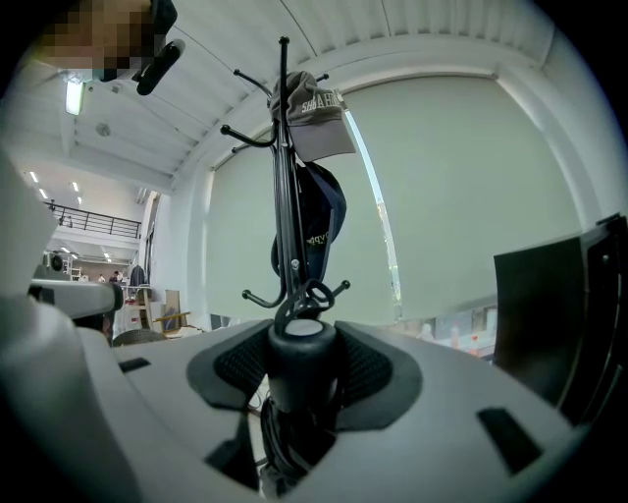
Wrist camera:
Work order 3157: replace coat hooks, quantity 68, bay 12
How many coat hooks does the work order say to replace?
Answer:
The work order says to replace 68 coat hooks.
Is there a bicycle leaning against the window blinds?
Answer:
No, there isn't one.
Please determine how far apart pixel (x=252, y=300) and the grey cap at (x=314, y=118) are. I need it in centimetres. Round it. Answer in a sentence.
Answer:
The distance of pixel (x=252, y=300) from the grey cap at (x=314, y=118) is about 38 centimetres.
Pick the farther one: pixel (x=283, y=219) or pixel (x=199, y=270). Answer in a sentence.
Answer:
Of pixel (x=283, y=219) and pixel (x=199, y=270), the more distant from the viewpoint is pixel (x=199, y=270).
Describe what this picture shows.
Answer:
A fisheye view of an indoor space shows caps hanging on a black rack in front of large windows with pale blinds pulled down, with a dark gripper in the foreground.
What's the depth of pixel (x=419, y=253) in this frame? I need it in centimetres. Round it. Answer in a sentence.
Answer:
From where the picture was taken, pixel (x=419, y=253) is about 66 centimetres away.
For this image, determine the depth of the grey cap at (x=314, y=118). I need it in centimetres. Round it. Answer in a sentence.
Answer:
From where the picture was taken, the grey cap at (x=314, y=118) is about 22 centimetres away.
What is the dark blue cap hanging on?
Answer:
A black rack with hooks
